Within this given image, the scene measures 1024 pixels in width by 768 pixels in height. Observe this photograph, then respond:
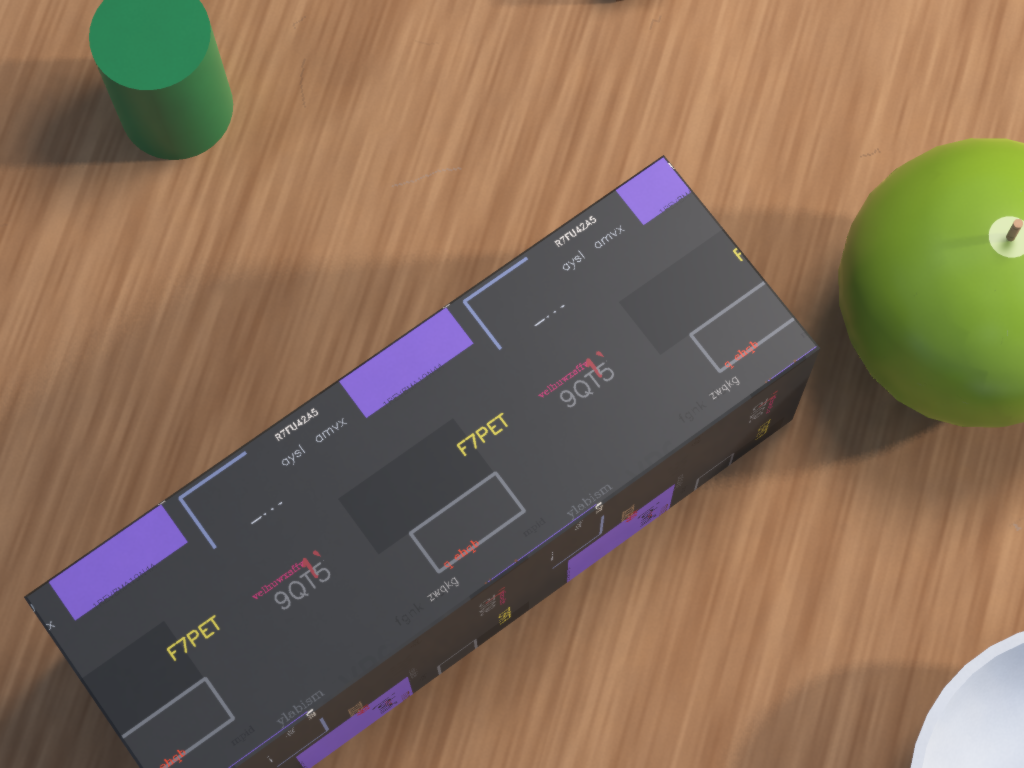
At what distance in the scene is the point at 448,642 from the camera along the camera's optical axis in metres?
0.626

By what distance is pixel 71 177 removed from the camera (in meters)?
0.704

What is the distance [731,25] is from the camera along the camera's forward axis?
0.717 metres

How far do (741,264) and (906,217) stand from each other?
4.8 centimetres

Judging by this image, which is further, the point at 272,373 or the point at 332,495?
the point at 272,373

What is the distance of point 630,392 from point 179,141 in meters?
0.172

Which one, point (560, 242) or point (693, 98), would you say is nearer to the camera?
point (560, 242)

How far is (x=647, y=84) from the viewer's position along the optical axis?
2.334 feet

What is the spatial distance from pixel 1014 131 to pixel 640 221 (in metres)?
0.148

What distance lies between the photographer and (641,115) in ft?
2.325

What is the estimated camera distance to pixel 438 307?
2.268ft

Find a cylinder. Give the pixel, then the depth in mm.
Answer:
[163, 74], 658 mm

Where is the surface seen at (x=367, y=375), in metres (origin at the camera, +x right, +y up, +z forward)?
(-0.038, 0.002, 0.612)

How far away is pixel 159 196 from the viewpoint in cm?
70.2

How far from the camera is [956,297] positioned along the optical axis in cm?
61.7

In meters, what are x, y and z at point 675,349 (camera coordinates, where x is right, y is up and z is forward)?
(0.043, 0.009, 0.613)

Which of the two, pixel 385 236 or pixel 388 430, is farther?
pixel 385 236

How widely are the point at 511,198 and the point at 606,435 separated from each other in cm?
12.0
